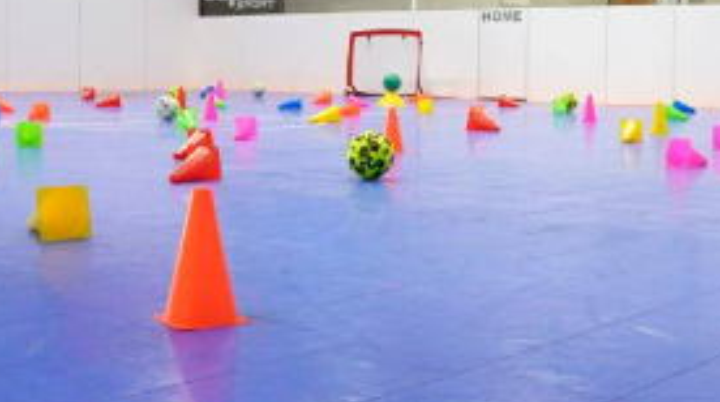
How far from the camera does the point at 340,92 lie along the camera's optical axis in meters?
22.6

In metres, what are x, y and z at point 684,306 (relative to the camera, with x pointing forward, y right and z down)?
(3.47, 1.06, 0.35)

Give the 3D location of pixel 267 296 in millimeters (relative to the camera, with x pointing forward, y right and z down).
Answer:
(3767, -303, 316)

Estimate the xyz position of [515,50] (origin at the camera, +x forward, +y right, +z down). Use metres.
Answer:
(19.53, 2.82, -2.73)

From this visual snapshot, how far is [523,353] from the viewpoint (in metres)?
2.95

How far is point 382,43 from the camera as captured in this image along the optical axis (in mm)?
21856

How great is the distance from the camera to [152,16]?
25.1 m

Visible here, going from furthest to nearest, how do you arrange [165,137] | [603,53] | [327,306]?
[603,53] → [165,137] → [327,306]

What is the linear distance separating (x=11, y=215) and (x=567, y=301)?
3152mm

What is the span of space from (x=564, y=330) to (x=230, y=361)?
97cm

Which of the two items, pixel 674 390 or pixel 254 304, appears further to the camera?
pixel 254 304

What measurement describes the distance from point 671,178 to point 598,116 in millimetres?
8079

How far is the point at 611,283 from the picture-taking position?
12.7ft

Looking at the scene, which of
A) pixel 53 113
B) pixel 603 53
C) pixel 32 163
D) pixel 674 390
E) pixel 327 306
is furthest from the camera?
pixel 603 53

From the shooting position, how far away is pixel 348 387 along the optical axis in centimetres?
269

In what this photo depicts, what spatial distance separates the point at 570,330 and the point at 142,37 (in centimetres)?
2281

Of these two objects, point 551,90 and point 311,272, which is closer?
point 311,272

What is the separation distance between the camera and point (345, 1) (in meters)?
24.0

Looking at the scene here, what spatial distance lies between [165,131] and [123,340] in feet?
28.3

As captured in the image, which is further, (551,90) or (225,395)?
(551,90)

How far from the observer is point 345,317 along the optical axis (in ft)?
11.2

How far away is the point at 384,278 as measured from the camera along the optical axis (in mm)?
4019

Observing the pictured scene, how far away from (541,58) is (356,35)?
444cm
